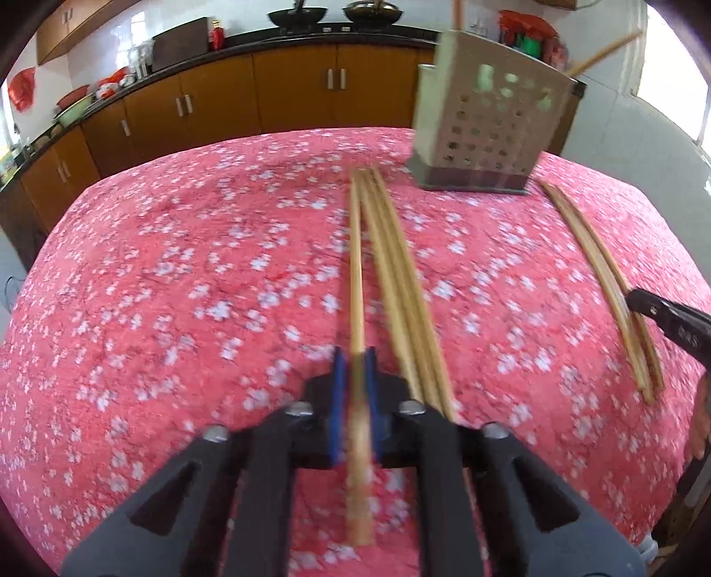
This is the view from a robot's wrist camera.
Question: In this image, is the spot at pixel (339, 507) over 21 cm away from the camera? (yes/no)
Answer: no

Question: Is the spot at pixel (526, 307) further back in the scene than the spot at pixel (498, 382)? (yes/no)
Answer: yes

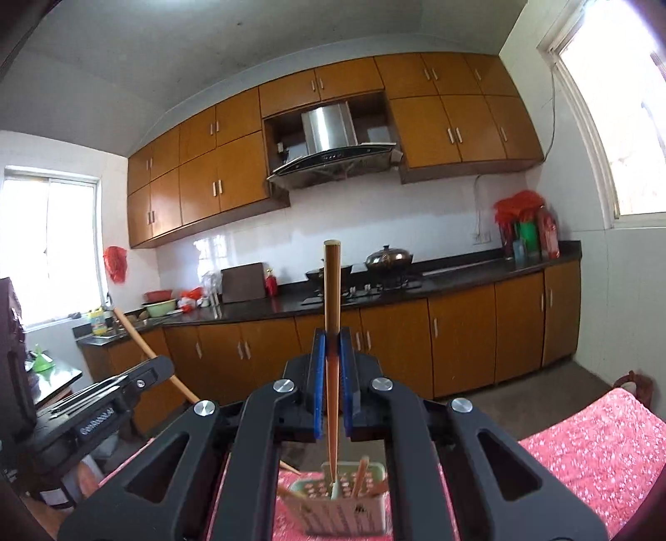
Question: In this image, is the spot at pixel (224, 311) over 91 cm away from the camera? (yes/no)
Answer: yes

Question: Is the spot at pixel (508, 233) further back in the scene than the spot at pixel (545, 260)? (yes/no)
Answer: yes

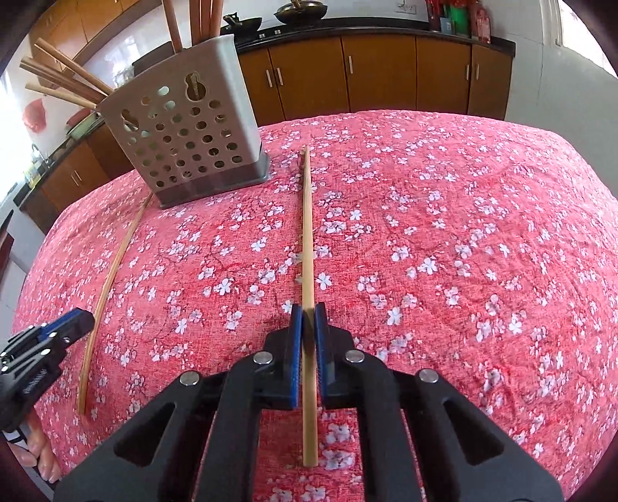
Question: In this image, is the spot at pixel (297, 350) over 6 cm away from the camera? (yes/no)
Answer: yes

Question: Is the spot at pixel (371, 69) further back in the scene than the spot at pixel (182, 294)? (yes/no)
Answer: yes

